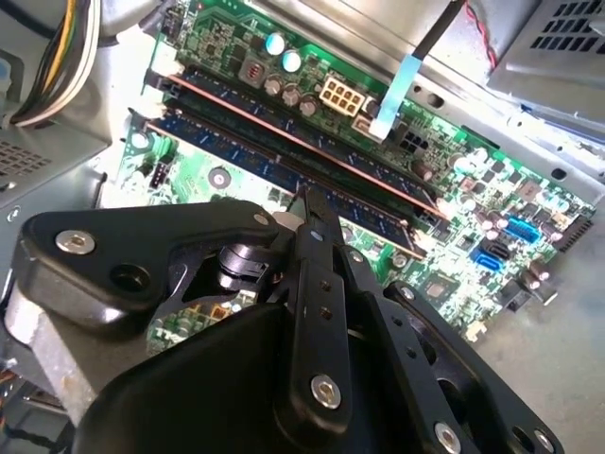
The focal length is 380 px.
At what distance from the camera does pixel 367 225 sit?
0.175m

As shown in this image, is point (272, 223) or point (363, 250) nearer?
point (272, 223)

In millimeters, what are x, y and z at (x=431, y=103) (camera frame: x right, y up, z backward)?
(67, 63, -190)

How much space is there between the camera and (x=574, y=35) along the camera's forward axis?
0.138 meters

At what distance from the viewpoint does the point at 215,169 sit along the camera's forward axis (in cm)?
19.7

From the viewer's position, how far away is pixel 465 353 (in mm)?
99

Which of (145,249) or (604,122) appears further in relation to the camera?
(604,122)

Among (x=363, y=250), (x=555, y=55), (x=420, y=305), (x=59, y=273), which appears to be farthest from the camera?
(x=363, y=250)

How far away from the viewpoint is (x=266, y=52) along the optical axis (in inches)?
6.60

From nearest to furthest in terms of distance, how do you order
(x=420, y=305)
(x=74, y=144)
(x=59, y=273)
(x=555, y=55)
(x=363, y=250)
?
(x=59, y=273)
(x=420, y=305)
(x=555, y=55)
(x=74, y=144)
(x=363, y=250)

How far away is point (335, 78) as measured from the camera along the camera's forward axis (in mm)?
164

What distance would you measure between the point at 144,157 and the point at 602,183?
0.827ft

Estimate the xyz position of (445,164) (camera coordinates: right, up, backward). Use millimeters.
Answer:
(75, 32, -194)

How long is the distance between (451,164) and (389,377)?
14.5 centimetres

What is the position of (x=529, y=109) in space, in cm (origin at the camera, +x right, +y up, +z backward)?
(9.8, 5.0, -15.9)

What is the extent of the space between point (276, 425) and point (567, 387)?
7.62 inches

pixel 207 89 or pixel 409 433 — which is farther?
pixel 207 89

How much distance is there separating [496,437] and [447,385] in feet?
0.068

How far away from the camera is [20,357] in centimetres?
7.3

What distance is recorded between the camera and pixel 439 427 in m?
0.065

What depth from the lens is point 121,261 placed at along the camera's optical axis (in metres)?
0.070

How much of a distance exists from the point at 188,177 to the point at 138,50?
0.208 ft

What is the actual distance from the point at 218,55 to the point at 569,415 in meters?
0.240
